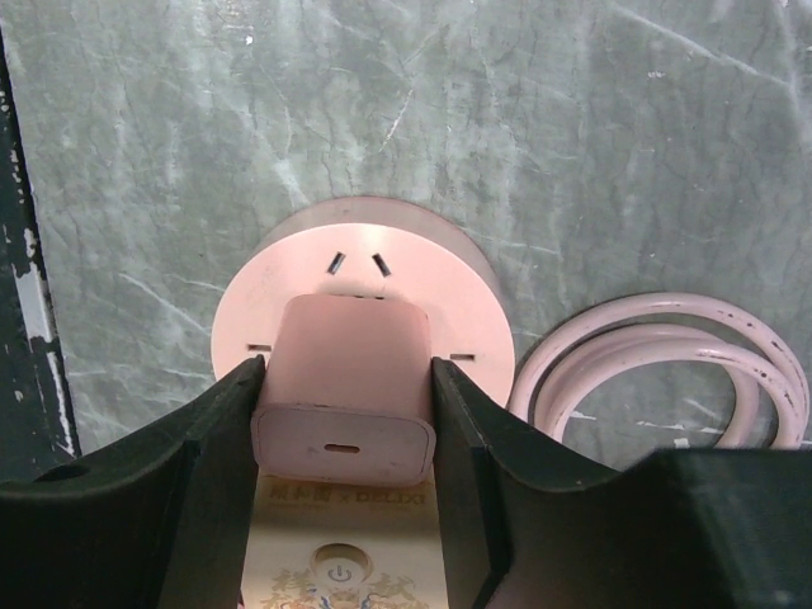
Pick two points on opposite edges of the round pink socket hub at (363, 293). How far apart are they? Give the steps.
Physical size ≈ 8.3 cm
Endpoints: (232, 281), (501, 307)
Size in pixels = √((501 − 232)² + (307 − 281)²) = 270 px
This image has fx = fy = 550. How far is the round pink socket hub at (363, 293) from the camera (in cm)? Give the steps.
Distance = focal length × physical size / size in pixels = 550 × 8.3 / 270 = 16.9 cm
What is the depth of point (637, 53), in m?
0.161
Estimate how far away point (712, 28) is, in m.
0.156
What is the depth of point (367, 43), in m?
0.166
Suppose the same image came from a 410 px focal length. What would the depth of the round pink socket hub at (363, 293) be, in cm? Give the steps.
Distance = focal length × physical size / size in pixels = 410 × 8.3 / 270 = 12.6 cm
